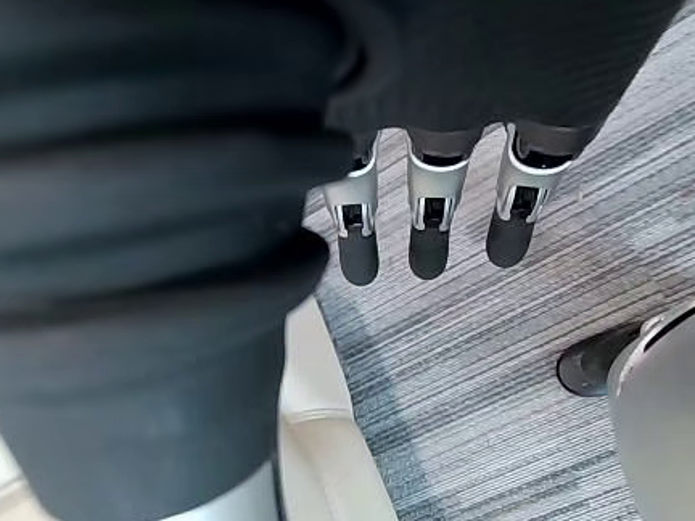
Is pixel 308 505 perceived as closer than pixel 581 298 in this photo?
Yes

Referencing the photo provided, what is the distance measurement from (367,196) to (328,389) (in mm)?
387

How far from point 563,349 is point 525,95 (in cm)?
51.7

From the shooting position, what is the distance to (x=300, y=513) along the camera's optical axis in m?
0.36

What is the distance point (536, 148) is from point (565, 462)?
1.632 ft

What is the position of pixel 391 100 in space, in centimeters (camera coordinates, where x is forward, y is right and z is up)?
(8.0, 0.7, 2.5)

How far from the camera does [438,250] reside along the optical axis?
193 millimetres

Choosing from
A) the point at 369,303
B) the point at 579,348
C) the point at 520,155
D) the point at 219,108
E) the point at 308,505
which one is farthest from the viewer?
the point at 369,303

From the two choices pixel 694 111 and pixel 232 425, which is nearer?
pixel 232 425

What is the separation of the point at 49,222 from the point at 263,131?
0.02 m

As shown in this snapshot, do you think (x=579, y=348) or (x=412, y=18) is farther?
(x=579, y=348)

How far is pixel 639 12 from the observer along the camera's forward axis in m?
0.07

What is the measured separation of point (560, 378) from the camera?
1.720 feet

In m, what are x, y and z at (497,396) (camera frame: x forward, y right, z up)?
(0.553, 0.178, -0.161)

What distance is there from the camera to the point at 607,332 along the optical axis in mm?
517

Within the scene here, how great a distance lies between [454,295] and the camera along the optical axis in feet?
2.00

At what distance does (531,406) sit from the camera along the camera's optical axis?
21.07 inches

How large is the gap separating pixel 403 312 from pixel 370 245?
472 mm

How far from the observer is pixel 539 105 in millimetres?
86

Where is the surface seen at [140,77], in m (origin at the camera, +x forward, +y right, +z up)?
(0.046, -0.018, 0.016)

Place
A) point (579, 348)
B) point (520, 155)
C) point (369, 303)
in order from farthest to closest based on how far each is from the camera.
point (369, 303) → point (579, 348) → point (520, 155)

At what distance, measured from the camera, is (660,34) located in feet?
0.26

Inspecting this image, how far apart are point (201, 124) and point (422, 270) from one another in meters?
0.16
